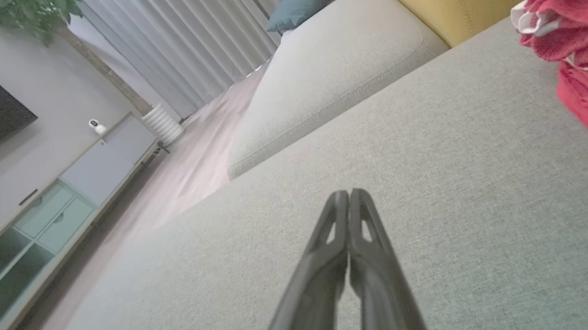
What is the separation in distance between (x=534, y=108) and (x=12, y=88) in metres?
3.54

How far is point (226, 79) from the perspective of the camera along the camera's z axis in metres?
4.13

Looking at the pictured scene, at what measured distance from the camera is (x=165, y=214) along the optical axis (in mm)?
2027

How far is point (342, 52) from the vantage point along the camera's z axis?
0.77 metres

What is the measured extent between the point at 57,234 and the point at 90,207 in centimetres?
29.5

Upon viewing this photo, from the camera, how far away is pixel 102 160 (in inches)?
109.14

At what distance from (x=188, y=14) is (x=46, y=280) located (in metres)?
2.84

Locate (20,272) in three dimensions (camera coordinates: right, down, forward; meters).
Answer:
(-1.551, 0.615, 2.071)

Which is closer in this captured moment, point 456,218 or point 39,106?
point 456,218

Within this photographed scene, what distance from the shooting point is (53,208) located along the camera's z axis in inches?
90.81

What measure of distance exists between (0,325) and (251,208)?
7.248ft

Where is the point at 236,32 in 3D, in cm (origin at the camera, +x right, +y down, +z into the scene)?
(-61.3, -145.3, 381.4)

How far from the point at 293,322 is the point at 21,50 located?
3864 mm

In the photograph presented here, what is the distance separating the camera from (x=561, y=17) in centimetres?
17.7

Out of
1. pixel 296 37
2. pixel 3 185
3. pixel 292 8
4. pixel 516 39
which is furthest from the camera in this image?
pixel 3 185

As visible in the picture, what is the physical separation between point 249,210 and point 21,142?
9.790ft

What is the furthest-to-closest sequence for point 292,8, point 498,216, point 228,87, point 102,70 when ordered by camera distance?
point 228,87, point 102,70, point 292,8, point 498,216

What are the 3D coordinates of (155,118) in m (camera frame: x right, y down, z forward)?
(-1.360, -0.461, 3.548)

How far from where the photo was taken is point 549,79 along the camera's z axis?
9.70 inches

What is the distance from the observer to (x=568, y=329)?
0.14m

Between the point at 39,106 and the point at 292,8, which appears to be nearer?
the point at 292,8

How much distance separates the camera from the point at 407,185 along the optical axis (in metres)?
0.27

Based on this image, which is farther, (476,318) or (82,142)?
(82,142)
